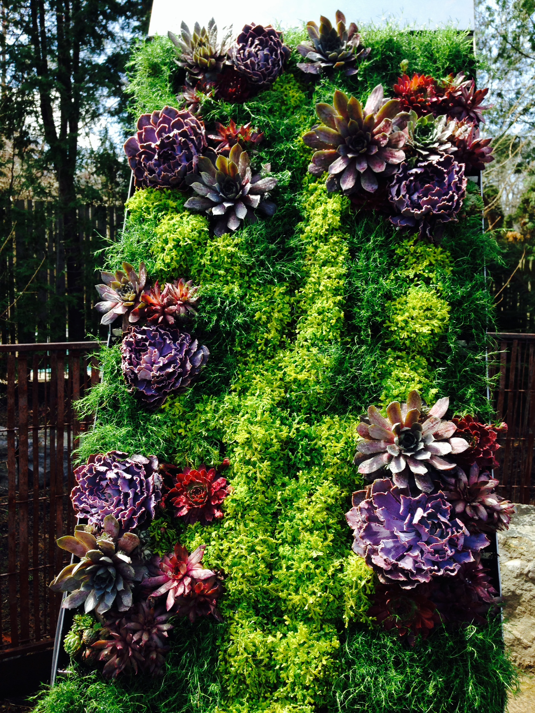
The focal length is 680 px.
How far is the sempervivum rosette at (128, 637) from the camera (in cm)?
93.3
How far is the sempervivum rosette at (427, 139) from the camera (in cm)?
117.7
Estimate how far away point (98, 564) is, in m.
0.926
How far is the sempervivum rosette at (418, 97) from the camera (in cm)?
119.1
